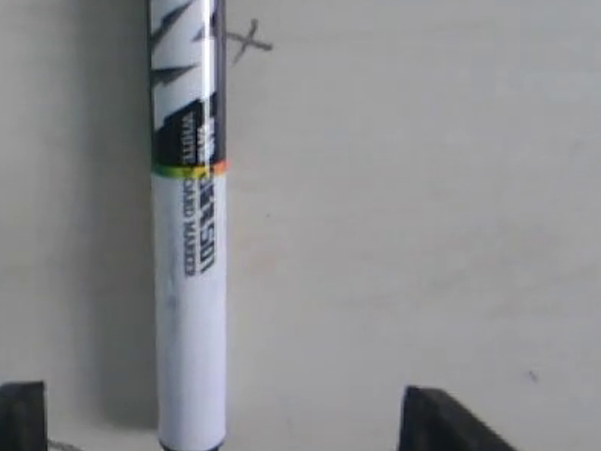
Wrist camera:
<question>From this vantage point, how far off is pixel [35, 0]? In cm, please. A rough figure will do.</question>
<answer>14</answer>
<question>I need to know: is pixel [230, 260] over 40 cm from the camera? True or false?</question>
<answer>false</answer>
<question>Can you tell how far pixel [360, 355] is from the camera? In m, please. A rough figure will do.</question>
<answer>0.18</answer>
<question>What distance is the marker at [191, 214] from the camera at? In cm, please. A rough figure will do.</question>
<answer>15</answer>
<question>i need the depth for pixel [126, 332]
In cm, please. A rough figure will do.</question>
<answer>17</answer>
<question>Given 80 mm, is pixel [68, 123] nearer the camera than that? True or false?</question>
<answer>false</answer>
